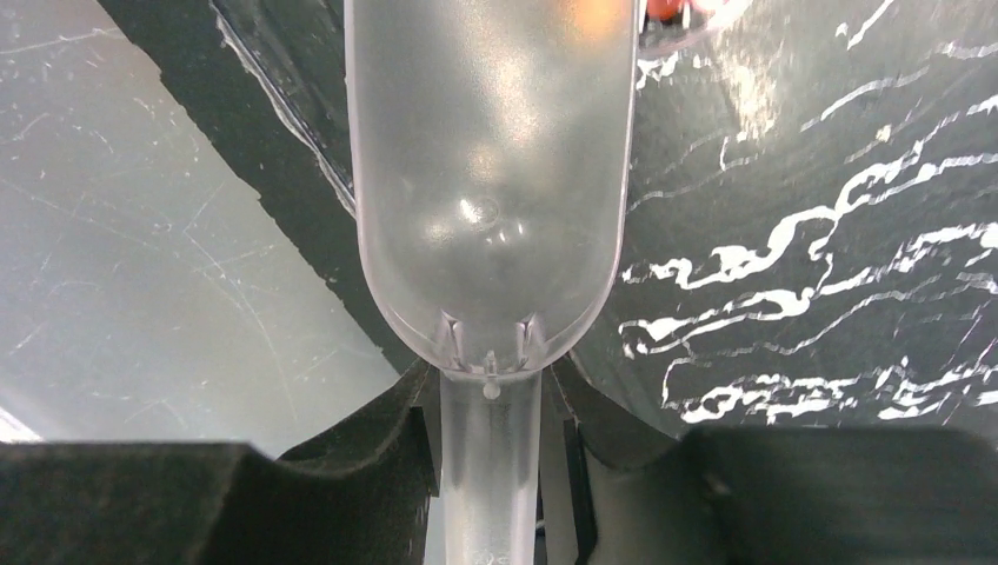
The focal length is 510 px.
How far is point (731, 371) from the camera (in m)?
0.335
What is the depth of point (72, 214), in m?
0.338
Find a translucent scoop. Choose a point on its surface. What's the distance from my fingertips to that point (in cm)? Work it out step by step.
Where the fingertips would meet: at (493, 353), depth ≈ 14.9 cm
Translucent scoop: at (490, 94), depth ≈ 10.2 cm
Forward = object depth - fingertip depth = 10.2 - 14.9 = -4.7 cm
Right of the fingertips ≈ 0.0 cm
Down from the fingertips ≈ -5.8 cm
Straight-line distance = √(forward² + right² + down²) = √((-4.7)² + 0.0² + (-5.8)²) = 7.5 cm
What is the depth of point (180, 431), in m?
0.449
